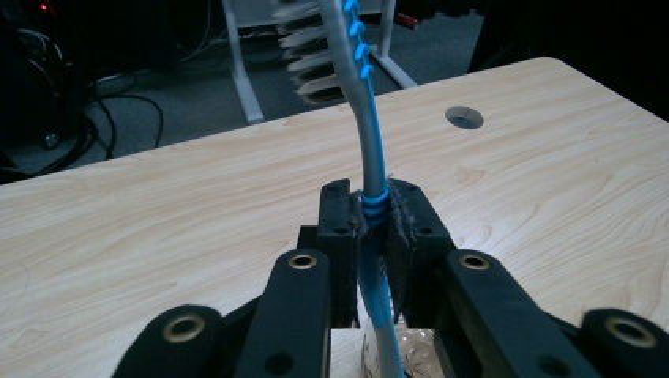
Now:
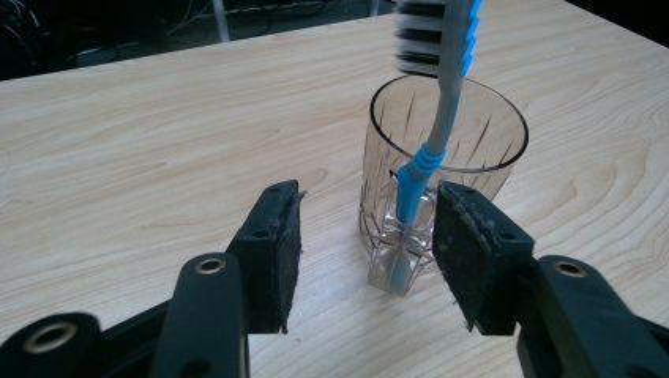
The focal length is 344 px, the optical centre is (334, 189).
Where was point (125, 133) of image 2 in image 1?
[138, 244]
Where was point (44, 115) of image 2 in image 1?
[63, 222]
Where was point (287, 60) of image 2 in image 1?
[298, 152]
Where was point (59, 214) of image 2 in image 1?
[72, 348]
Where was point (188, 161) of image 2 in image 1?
[198, 281]
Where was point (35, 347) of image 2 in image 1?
on the gripper
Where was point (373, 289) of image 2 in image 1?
out of view
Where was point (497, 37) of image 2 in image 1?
[509, 118]
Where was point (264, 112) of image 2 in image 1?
[274, 219]
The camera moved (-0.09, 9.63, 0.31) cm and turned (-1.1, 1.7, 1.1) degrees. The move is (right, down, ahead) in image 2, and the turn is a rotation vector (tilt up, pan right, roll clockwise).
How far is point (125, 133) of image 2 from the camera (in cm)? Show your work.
Match in image 1: (138, 244)
Lens distortion: small
With the camera's turn undone = (138, 244) rotated by (1.1, -1.7, -1.1) degrees = (126, 242)
Shift in y = 242 - 133 = 109 px
Pixels from centre = 242 - 189 = 53 px
Depth = (focal length * move down - pixels from centre * move ahead) / shift = (344 * 9.63 - 53 * 0.31) / 109 = (3312.72 - 16.43) / 109 = 3296.29 / 109 = 30.2 cm
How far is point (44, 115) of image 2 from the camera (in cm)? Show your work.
Match in image 1: (63, 222)
Lens distortion: small
With the camera's turn undone = (63, 222) rotated by (1.1, -1.7, -1.1) degrees = (47, 221)
Shift in y = 221 - 115 = 106 px
Pixels from centre = 221 - 189 = 32 px
Depth = (focal length * move down - pixels from centre * move ahead) / shift = (344 * 9.63 - 32 * 0.31) / 106 = (3312.72 - 9.92) / 106 = 3302.8 / 106 = 31.2 cm
